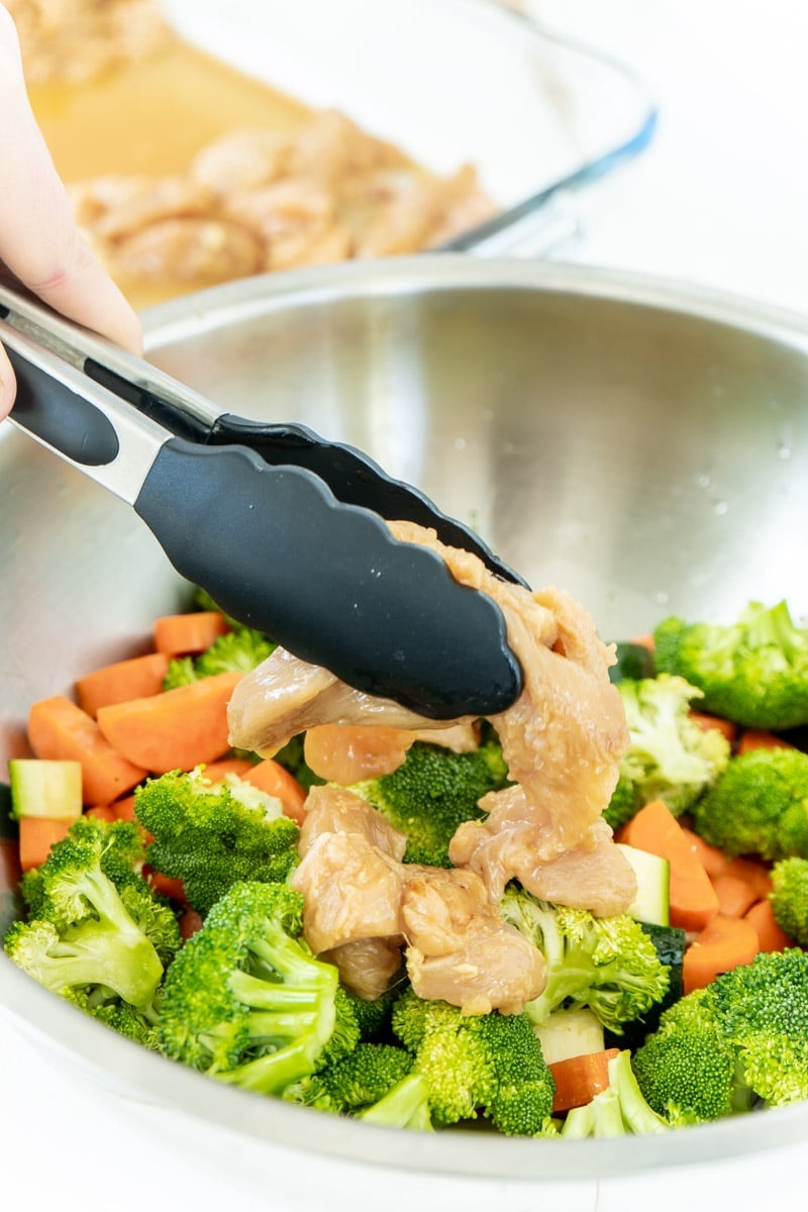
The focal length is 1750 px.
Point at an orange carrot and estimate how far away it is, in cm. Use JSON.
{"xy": [172, 725], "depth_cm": 46.4}
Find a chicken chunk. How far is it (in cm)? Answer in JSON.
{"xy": [466, 944], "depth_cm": 40.1}
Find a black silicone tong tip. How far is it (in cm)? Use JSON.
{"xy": [327, 590], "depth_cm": 35.1}
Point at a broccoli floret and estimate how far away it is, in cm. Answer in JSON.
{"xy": [256, 995], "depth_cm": 37.4}
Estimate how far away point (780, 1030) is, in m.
0.404
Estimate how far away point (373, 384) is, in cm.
54.1
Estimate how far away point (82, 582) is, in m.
0.489
